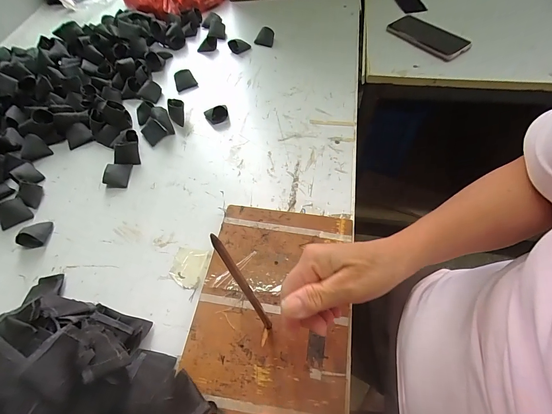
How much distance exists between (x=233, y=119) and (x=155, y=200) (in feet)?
0.678

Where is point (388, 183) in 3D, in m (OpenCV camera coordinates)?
(0.374, -0.077, 0.991)

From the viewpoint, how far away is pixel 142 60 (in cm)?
62.0

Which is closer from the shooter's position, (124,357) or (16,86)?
(124,357)

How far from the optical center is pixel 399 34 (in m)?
0.651

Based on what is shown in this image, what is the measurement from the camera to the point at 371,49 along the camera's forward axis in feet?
2.082

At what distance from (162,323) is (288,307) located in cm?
20.7

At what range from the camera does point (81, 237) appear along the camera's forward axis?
435mm

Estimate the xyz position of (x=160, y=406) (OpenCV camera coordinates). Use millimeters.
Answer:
(-113, 196, 294)

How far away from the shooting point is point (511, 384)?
0.218m

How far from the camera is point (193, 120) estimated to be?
56.0 centimetres

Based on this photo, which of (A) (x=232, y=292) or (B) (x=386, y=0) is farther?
(B) (x=386, y=0)

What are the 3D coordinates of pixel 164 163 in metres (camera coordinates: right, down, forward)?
(-0.187, -0.074, 0.502)

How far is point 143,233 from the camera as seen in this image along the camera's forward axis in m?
0.431

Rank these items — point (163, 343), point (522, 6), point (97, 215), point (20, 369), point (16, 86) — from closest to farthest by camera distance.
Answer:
point (20, 369)
point (163, 343)
point (97, 215)
point (16, 86)
point (522, 6)

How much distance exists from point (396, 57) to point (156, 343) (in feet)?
2.188

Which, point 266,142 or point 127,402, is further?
point 266,142

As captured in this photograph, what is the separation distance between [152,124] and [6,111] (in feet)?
0.887

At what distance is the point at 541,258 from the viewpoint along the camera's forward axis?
0.241 m

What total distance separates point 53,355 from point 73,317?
5.5 cm

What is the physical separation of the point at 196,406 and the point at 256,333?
0.089 m

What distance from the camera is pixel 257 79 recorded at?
1.966ft

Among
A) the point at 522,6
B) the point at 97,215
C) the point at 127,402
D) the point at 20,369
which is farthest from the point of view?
the point at 522,6
